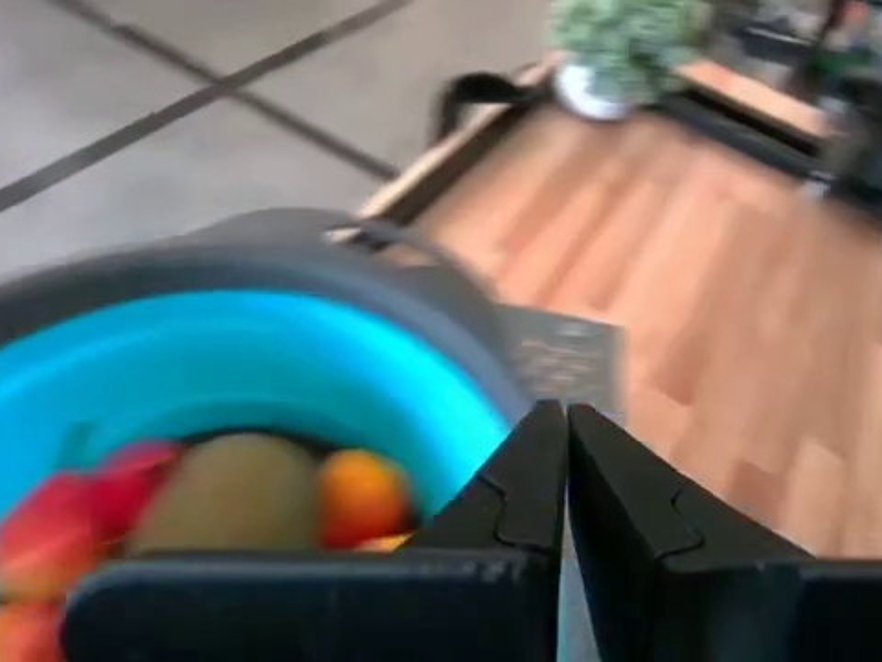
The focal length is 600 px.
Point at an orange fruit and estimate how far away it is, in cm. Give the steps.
Location: (362, 486)
Opposite edges: (317, 501), (409, 495)
Span in the image = √((409 - 317)² + (501 - 495)²) = 92 px
Actual span ≈ 3.0 cm
Depth = focal length · actual span / span in the image = 600 · 3.0 / 92 = 19.6 cm
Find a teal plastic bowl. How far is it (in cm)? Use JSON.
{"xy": [179, 365], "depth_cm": 19.7}
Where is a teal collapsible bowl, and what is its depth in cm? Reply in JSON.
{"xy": [239, 328], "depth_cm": 19.8}
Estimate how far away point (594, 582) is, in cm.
8.5
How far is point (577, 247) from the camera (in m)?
0.543
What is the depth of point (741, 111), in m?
0.714
